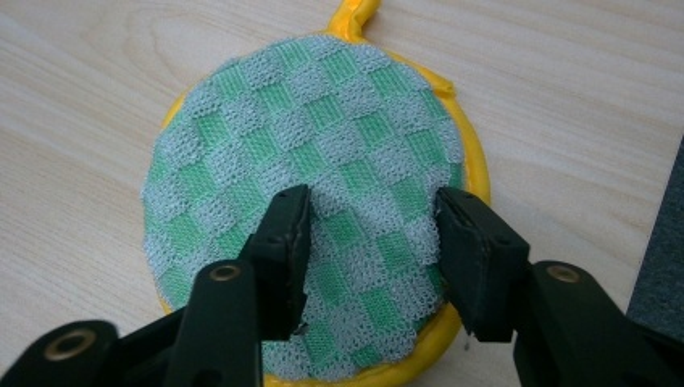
From the camera's point of view, is pixel [620, 236] more than 5 centimetres away?
[A] No
[B] Yes
B
Tell me the distance between the camera and the table at [565, 97].
[A] 22.0 centimetres
[B] 13.1 centimetres
[C] 37.1 centimetres
B
Kindly provide the distance between the table at [565, 97] and pixel [163, 55].
[A] 46.6 centimetres
[B] 16.5 centimetres
[C] 27.8 centimetres
B
So how far is pixel [620, 236] from pixel [118, 123]?
[A] 5.6 centimetres
[B] 37.3 centimetres
[C] 19.9 centimetres
[D] 10.6 centimetres
C
